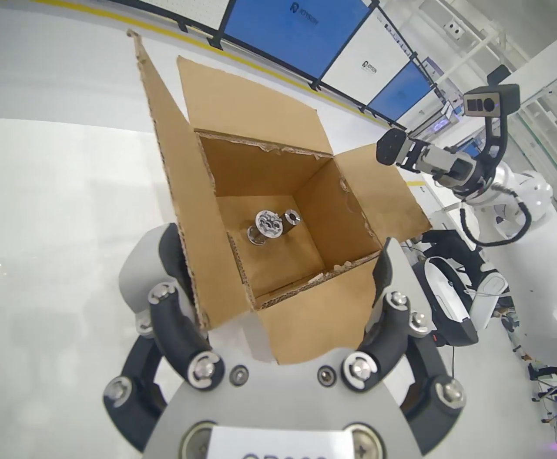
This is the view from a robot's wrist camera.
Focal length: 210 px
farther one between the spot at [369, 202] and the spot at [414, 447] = the spot at [369, 202]
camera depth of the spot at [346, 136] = 107.8 in
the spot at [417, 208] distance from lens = 18.1 in
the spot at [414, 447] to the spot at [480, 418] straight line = 117.1 in
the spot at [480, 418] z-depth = 65.5 in
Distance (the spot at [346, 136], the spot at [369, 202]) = 105.3 in
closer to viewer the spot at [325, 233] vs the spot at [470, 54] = the spot at [325, 233]
